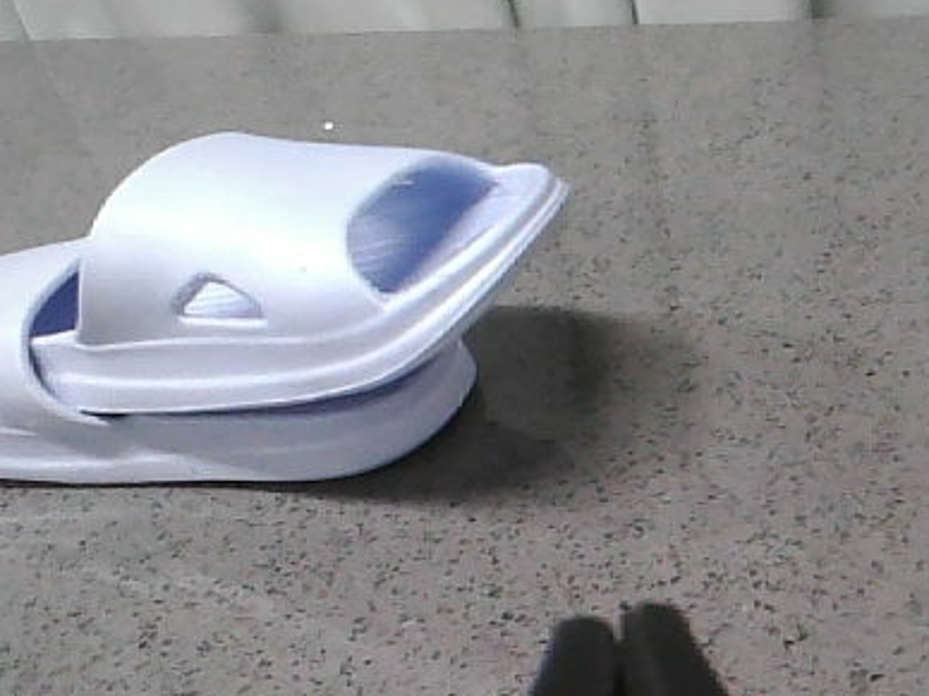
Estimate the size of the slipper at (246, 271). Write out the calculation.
Real size: about 12.3 cm
Endpoints: (80, 276), (515, 263)
Apparent size = sqrt((515 - 80)^2 + (276 - 263)^2) = 435 px
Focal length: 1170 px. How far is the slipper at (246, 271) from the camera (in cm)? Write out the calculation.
Distance = focal length * real size / apparent size = 1170 * 12.3 / 435 = 33.1 cm
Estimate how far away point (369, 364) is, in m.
0.314
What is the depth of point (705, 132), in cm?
52.2
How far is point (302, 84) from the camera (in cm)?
65.7
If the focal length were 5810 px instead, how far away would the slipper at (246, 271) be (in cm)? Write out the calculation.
Distance = focal length * real size / apparent size = 5810 * 12.3 / 435 = 164.3 cm
